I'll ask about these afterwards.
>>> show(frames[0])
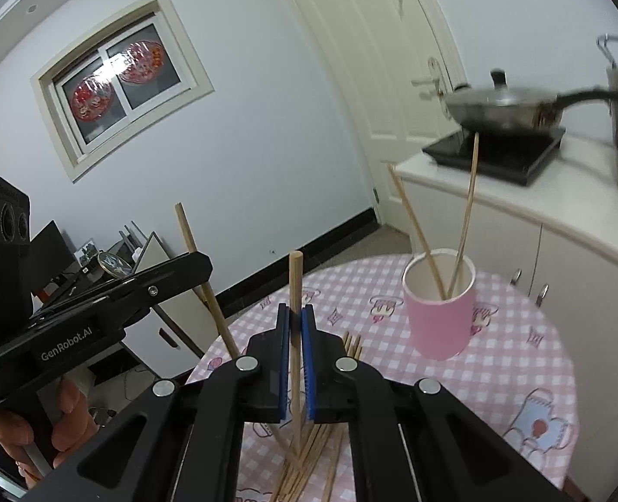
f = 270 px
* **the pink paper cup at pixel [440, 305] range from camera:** 0.23 meters
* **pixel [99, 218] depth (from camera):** 1.27 meters
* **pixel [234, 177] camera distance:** 1.52 meters
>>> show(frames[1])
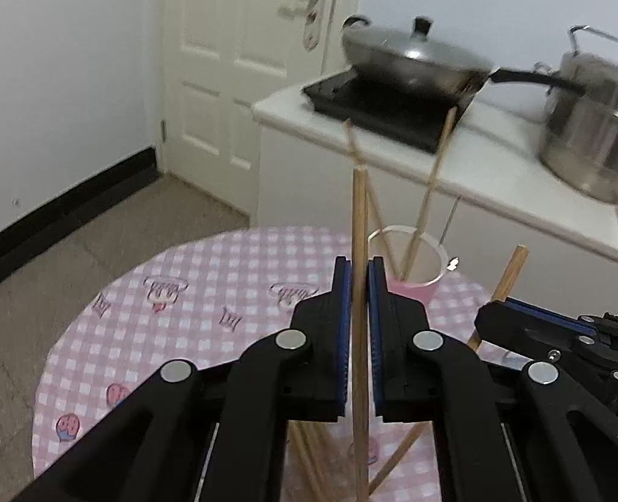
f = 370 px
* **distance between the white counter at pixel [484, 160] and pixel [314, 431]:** 0.53 meters
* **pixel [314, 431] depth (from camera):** 0.31 meters
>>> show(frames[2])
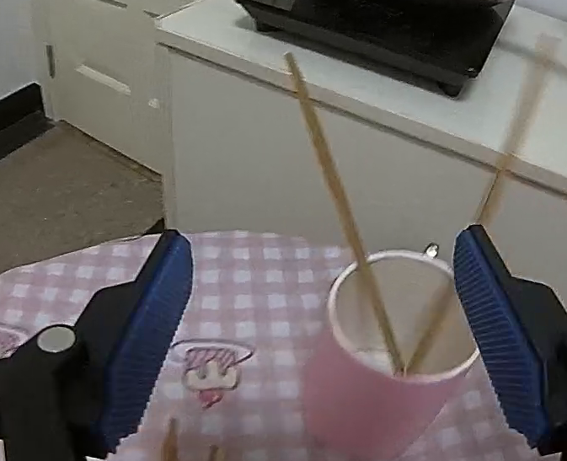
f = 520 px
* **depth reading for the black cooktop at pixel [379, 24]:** 0.52 meters
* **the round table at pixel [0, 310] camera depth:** 0.34 meters
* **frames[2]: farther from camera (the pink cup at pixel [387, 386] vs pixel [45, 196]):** pixel [45, 196]
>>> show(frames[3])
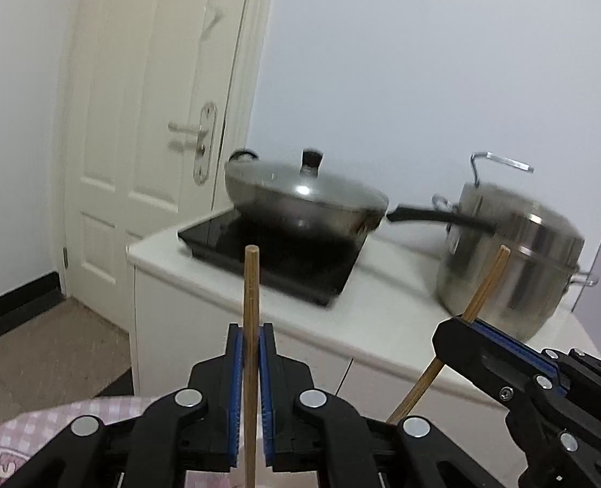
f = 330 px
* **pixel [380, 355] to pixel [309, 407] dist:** 0.38 meters
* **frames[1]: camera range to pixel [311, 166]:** 0.65 meters
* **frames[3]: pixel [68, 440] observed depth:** 0.05 meters
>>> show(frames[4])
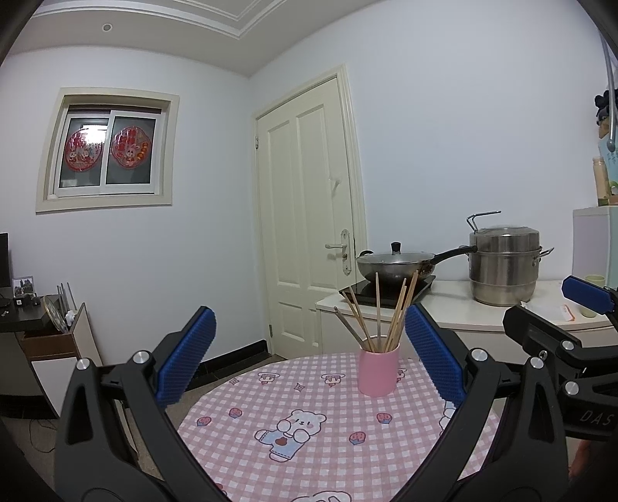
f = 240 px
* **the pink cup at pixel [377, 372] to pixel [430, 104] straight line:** 1.16 meters
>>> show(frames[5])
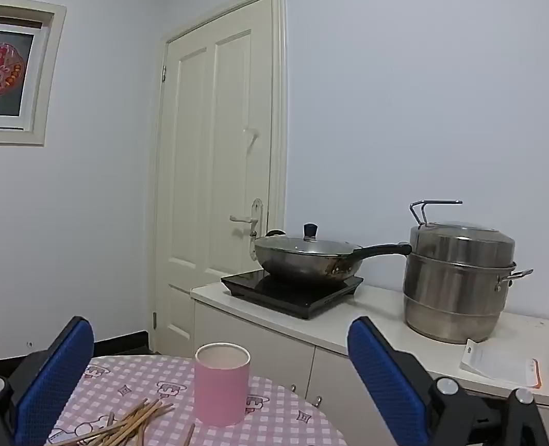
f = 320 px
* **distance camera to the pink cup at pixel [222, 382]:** 0.39 meters
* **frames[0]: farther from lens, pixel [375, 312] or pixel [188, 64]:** pixel [188, 64]
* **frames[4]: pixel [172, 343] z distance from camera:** 0.08 meters
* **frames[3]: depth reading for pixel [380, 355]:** 0.42 meters
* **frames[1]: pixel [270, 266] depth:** 0.46 meters
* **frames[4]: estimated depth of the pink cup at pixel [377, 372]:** 0.39 meters
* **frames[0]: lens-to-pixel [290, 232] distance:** 1.79 meters
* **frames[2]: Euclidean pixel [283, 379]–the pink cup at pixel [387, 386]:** 0.12 meters
